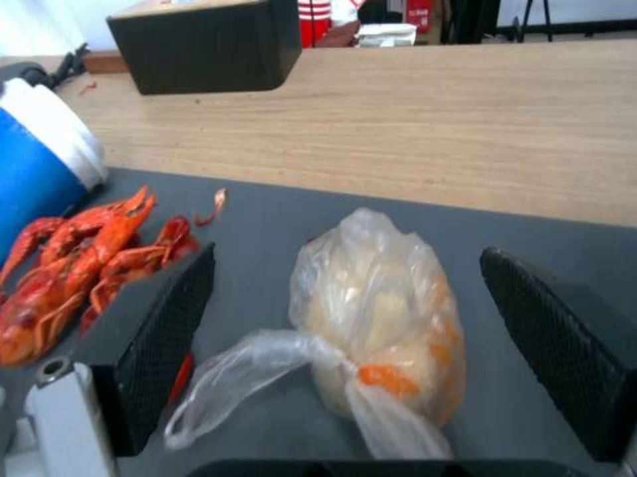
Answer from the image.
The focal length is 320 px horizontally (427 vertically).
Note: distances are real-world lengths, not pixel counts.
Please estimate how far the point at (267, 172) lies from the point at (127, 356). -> 24.4 centimetres
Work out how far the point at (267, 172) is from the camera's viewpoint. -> 30.9 centimetres
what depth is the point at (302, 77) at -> 42.0 centimetres
